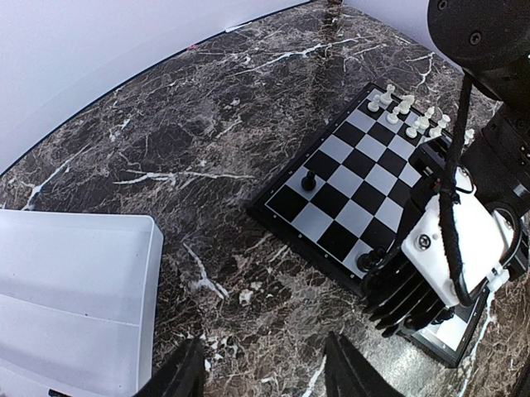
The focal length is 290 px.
Does the tiny black plastic chessman located at (308, 181) sit on the left-hand side of the gripper in this picture? Yes or no? no
gripper has to go left to reach the white plastic tray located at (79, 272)? Yes or no? yes
How far ahead of the fingertips, in the direction they point, is the white plastic tray? Tell me briefly. 14.2 cm or so.
